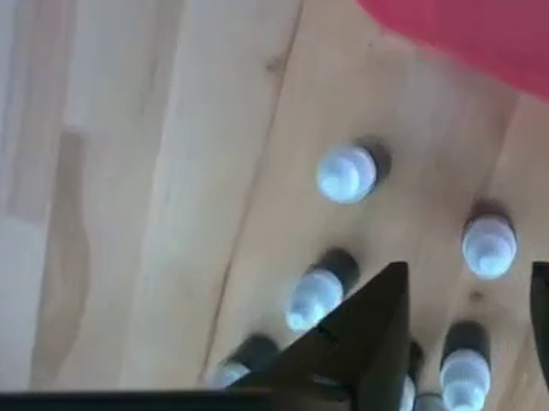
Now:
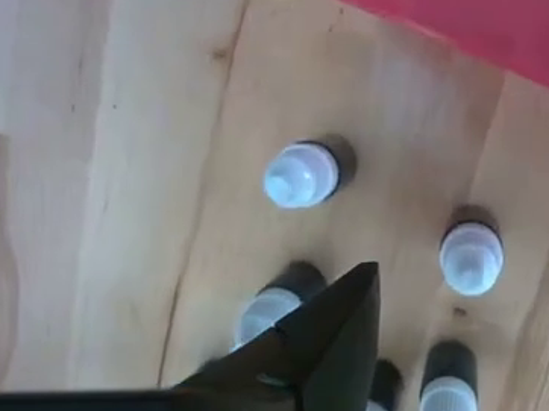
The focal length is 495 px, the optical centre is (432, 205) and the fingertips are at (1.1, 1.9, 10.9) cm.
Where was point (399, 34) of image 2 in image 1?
[431, 52]
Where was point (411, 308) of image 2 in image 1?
[435, 290]
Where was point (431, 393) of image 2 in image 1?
[450, 363]
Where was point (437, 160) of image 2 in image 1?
[460, 161]
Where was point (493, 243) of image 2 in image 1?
[508, 234]
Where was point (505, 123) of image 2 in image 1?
[522, 130]
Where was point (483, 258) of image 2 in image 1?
[499, 247]
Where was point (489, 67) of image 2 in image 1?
[507, 82]
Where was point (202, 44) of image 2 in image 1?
[258, 58]
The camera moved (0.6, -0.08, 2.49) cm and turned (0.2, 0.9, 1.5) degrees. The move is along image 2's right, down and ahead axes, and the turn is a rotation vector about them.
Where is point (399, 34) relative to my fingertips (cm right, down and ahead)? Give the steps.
In image 1: (431, 52)
Lens distortion: small
With the camera's turn undone = (431, 52) rotated by (-0.2, -0.9, -1.5) degrees = (419, 54)
Disparity in x = 419 - 399 = 20 px
Pixels from centre = 419 - 432 = -13 px
Depth = (focal length × move right - pixels from centre × move ahead) / disparity = (495 × 0.6 - (-13) × 2.49) / 20 = (297 - (-32.37)) / 20 = 329.37 / 20 = 16.5 cm
Right of the camera = (x - centre x) × depth / focal length = (399 - 432) × 16.5 / 495 = -1.1 cm
Down from the camera = (y - centre y) × depth / focal length = (34 - 205) × 16.5 / 495 = -5.7 cm
Offset = (right, down, depth) - fingertips = (-1.1, -5.7, 16.5) - (1.1, 1.9, 10.9) = (-2.2, -7.6, 5.6) cm
If I closed now, would that point be between the fingertips? no
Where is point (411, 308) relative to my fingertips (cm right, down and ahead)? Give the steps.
In image 1: (435, 290)
Lens distortion: small
With the camera's turn undone = (435, 290) rotated by (-0.2, -0.9, -1.5) degrees = (429, 292)
Disparity in x = 429 - 411 = 18 px
Pixels from centre = 429 - 432 = -3 px
Depth = (focal length × move right - pixels from centre × move ahead) / disparity = (495 × 0.6 - (-3) × 2.49) / 18 = (297 - (-7.47)) / 18 = 304.47 / 18 = 16.9 cm
Right of the camera = (x - centre x) × depth / focal length = (411 - 432) × 16.9 / 495 = -0.7 cm
Down from the camera = (y - centre y) × depth / focal length = (308 - 205) × 16.9 / 495 = 3.5 cm
Offset = (right, down, depth) - fingertips = (-0.7, 3.5, 16.9) - (1.1, 1.9, 10.9) = (-1.8, 1.6, 6.0) cm
If I closed now, would that point be between the fingertips? no
